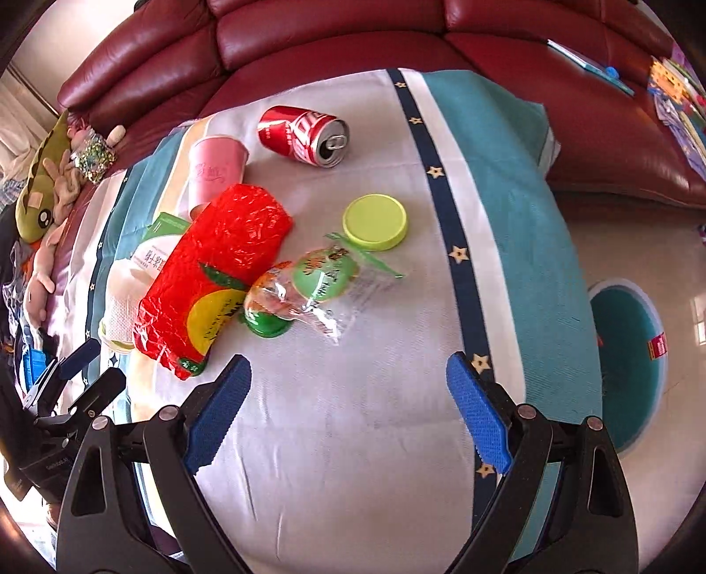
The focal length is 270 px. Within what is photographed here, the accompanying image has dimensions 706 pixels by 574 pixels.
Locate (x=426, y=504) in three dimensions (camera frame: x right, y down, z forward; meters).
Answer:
(0.061, 0.172, 0.155)

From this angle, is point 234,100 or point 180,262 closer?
point 180,262

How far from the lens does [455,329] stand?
0.644ft

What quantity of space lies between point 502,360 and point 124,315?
0.352 metres

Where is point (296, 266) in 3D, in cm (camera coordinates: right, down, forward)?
(-4.0, -1.4, 20.5)

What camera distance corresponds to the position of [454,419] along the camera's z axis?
0.573ft

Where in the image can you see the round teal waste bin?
(635, 366)

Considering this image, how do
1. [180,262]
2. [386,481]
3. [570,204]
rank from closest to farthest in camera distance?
[386,481]
[180,262]
[570,204]

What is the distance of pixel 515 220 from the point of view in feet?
0.695

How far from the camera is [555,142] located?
0.314 metres

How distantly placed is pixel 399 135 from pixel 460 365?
10.33 inches

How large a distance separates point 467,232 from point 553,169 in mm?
329

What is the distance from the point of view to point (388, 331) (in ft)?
0.678

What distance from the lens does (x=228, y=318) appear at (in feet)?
0.746

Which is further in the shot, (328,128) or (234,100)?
(234,100)

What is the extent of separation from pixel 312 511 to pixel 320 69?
75.0cm

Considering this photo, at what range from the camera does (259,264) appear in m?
0.231

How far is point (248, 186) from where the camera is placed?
224 mm
